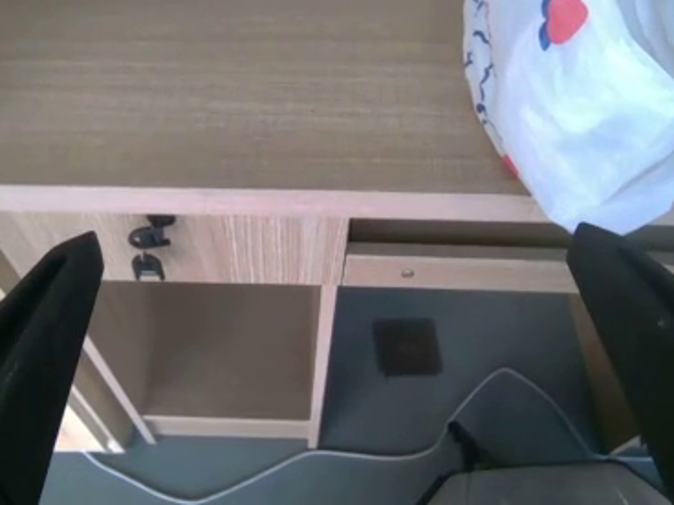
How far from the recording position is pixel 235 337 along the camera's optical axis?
3.216 ft

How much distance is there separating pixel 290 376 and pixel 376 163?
0.59m

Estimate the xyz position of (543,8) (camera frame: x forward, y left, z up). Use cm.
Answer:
(34.8, -11.1, 13.4)

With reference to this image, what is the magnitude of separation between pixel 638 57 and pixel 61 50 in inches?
16.18

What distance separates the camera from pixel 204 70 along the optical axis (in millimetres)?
474

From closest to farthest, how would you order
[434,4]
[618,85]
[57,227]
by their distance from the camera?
1. [618,85]
2. [57,227]
3. [434,4]

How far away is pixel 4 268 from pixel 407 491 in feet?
2.34

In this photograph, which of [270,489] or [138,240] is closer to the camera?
[138,240]

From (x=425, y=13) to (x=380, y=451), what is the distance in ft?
2.33

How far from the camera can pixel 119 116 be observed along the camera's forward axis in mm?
438

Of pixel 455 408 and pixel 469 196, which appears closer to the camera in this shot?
pixel 469 196

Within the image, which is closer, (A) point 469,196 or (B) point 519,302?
(A) point 469,196

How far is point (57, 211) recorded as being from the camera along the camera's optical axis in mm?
412

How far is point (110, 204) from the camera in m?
0.41

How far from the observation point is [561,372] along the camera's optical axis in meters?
1.12

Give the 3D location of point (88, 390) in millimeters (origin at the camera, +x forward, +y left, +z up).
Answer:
(777, 335, -187)

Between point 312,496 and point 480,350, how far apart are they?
0.41 m

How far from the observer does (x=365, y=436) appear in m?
1.02

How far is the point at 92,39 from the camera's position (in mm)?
487

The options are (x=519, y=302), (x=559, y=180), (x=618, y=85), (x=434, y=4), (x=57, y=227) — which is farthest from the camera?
(x=519, y=302)

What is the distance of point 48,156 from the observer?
16.14 inches

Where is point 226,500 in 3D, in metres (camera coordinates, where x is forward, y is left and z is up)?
(0.933, 0.178, -0.396)

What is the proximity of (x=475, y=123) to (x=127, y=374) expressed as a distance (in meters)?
0.59
